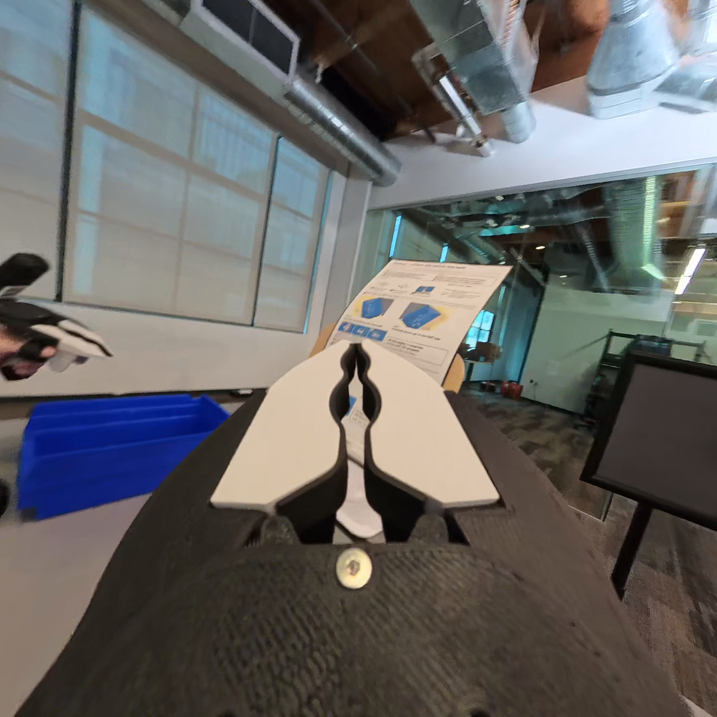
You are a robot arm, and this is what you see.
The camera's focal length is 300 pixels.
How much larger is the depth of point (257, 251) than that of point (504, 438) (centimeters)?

~316 centimetres

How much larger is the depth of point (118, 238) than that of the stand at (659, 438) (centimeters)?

~178 centimetres

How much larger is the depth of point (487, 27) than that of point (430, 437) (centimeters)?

~153 centimetres

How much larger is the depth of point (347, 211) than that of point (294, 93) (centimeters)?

~138 centimetres

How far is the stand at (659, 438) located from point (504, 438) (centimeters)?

~81 centimetres

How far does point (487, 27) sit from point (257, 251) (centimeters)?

~249 centimetres

